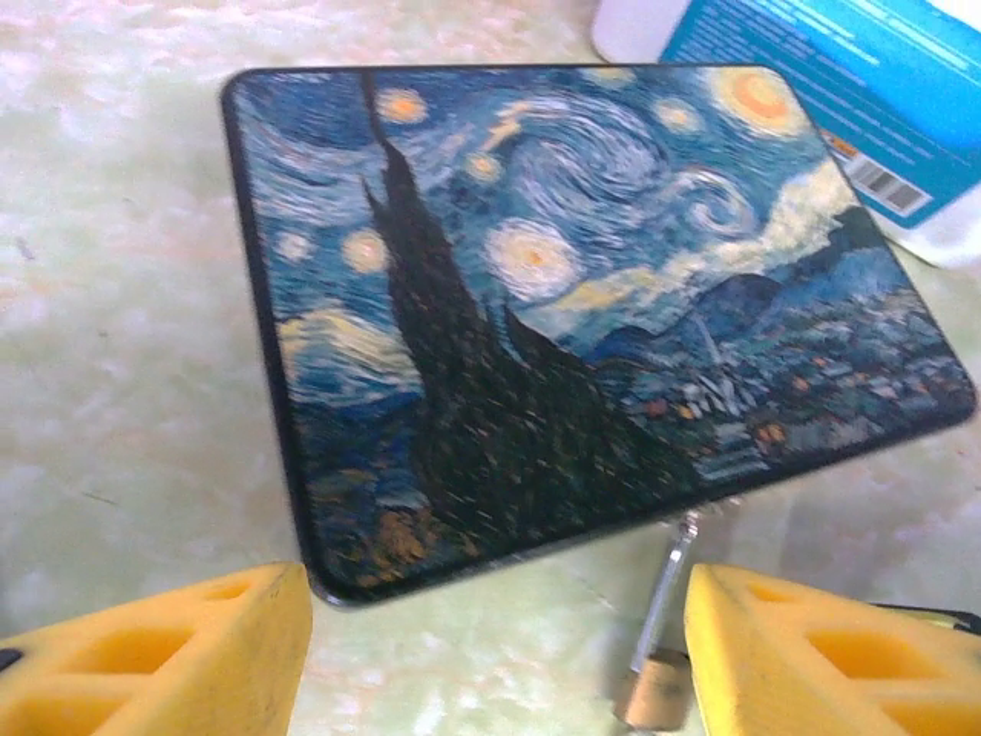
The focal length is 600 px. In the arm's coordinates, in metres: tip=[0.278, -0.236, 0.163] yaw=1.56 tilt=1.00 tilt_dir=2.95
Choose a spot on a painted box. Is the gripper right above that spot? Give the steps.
Painted box: pixel (583, 293)
Going straight down, the gripper lands at: (429, 596)
Error right in the image ≈ 0.044 m
Error up in the image ≈ 0.093 m
Image right, in the arm's axes = (cos(yaw), sin(yaw)) = (cos(1.56), sin(1.56)) = (0.011, 1.000)
Image up, in the arm's axes = (-sin(yaw), cos(yaw)) = (-1.000, 0.011)
Move = error right · image right + error up · image up = 0.044 · (0.011, 1.000) + 0.093 · (-1.000, 0.011) = (-0.093, 0.045) m
Goal = tip + move = (0.278, -0.236) + (-0.093, 0.045) = (0.185, -0.191) m
Length of the move = √((-0.093)² + 0.045²) = 0.103 m
Lined up (within 0.02 m)? 0.103 ≥ 0.02, so no
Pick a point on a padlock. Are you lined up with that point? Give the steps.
Padlock: pixel (659, 692)
Going straight down, the gripper lands at: (429, 596)
Error right in the image ≈ 0.099 m
Error up in the image ≈ -0.024 m
Image right, in the arm's axes = (cos(yaw), sin(yaw)) = (cos(1.56), sin(1.56)) = (0.011, 1.000)
Image up, in the arm's axes = (-sin(yaw), cos(yaw)) = (-1.000, 0.011)
Move = error right · image right + error up · image up = 0.099 · (0.011, 1.000) + (-0.024) · (-1.000, 0.011) = (0.025, 0.099) m
Goal = tip + move = (0.278, -0.236) + (0.025, 0.099) = (0.303, -0.137) m
Length of the move = √(0.025² + 0.099²) = 0.102 m
Lined up (within 0.02 m)? 0.102 ≥ 0.02, so no
